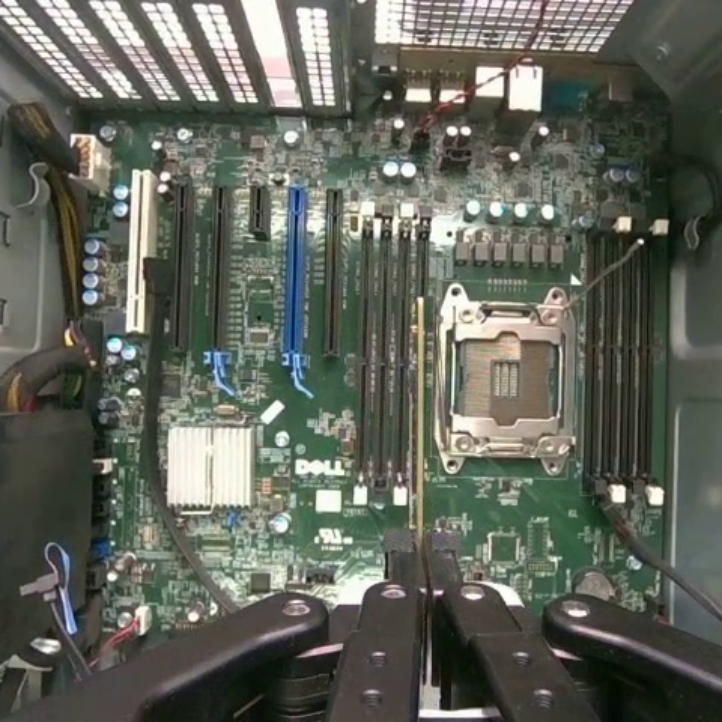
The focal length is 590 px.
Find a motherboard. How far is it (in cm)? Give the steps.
Pixel: (400, 354)
Edge pixels: (104, 373), (663, 347)
Size in the image = √((663 - 104)² + (373 - 347)²) = 560 px
True size ≈ 30.8 cm
Depth = focal length · true size / size in the image = 590 · 30.8 / 560 = 32.5 cm
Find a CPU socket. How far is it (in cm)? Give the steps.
Pixel: (503, 405)
Edge pixels: (503, 457), (506, 302)
Size in the image = √((506 - 503)² + (457 - 302)²) = 155 px
True size ≈ 8.4 cm
Depth = focal length · true size / size in the image = 590 · 8.4 / 155 = 32.0 cm
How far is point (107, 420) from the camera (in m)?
0.309
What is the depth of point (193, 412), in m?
0.322
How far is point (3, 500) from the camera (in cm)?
22.3
